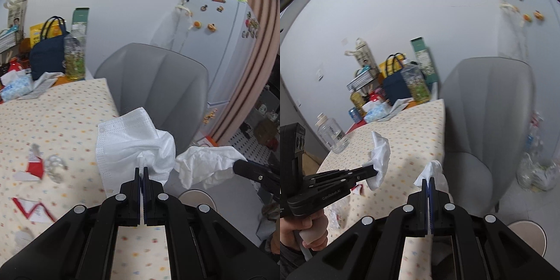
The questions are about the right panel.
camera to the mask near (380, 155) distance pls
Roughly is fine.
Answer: around 19 centimetres
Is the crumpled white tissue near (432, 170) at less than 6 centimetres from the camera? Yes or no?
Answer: no
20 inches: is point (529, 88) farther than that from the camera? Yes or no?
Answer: no
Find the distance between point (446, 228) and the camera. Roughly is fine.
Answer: around 6 centimetres
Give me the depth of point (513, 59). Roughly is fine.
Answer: around 28 centimetres
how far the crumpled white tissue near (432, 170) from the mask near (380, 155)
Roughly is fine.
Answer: around 10 centimetres
